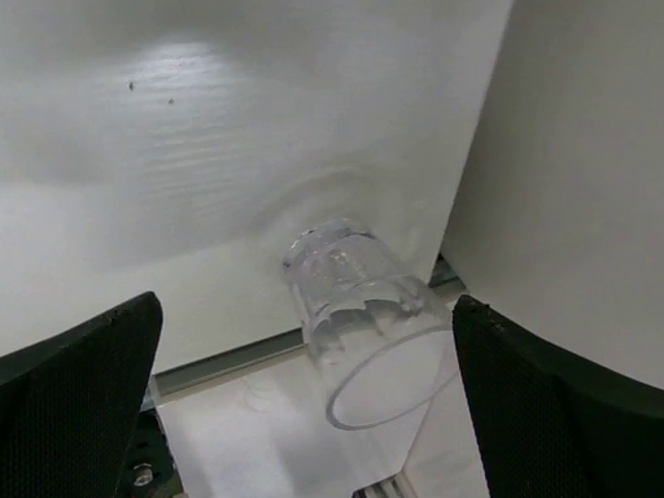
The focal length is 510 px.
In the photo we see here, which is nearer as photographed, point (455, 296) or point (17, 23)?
point (17, 23)

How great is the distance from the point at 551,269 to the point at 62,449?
0.223 meters

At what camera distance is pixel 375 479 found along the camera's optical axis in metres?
0.494

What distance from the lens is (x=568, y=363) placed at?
0.093 metres

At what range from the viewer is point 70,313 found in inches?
7.72

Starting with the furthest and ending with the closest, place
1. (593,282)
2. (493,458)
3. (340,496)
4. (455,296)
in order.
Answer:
(340,496)
(455,296)
(593,282)
(493,458)

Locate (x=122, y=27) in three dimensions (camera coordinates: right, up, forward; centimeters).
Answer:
(-5.7, 6.0, 13.5)

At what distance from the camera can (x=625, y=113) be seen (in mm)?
192

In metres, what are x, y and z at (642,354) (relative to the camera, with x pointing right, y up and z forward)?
(0.131, -0.045, 0.215)

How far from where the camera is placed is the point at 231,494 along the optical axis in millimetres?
374

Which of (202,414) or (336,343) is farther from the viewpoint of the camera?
(202,414)

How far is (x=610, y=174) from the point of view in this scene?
8.07 inches

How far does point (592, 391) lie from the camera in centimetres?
7.9

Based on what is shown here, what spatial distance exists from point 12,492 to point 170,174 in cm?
11.4

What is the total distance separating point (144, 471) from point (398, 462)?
10.80 inches

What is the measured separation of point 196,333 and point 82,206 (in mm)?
91

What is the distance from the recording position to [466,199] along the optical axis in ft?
0.959

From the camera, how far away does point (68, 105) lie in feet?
0.469

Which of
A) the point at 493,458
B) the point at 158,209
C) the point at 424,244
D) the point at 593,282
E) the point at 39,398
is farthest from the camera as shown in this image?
the point at 424,244

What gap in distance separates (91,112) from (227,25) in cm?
4.8

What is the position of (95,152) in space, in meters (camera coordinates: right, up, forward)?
(-0.074, 0.030, 0.156)

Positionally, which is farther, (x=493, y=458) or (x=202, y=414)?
(x=202, y=414)

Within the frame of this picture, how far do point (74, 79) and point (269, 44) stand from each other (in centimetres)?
5.8
